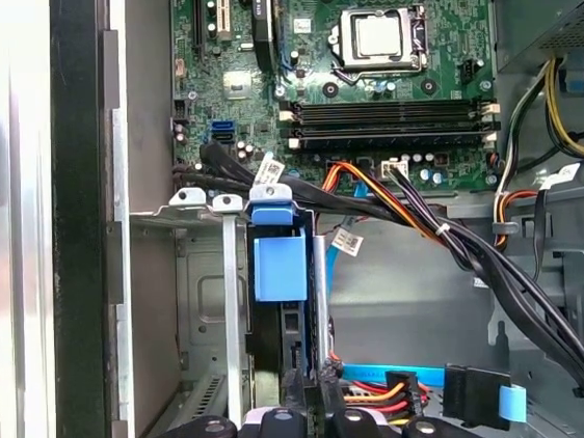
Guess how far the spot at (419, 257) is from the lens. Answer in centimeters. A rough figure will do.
33cm.
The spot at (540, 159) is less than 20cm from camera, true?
No.
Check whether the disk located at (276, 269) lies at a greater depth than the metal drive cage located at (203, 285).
No.
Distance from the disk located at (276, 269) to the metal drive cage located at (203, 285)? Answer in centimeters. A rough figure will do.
17cm.
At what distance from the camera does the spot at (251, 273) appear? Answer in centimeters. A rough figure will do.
17cm.
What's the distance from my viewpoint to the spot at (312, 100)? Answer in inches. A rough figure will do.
12in.
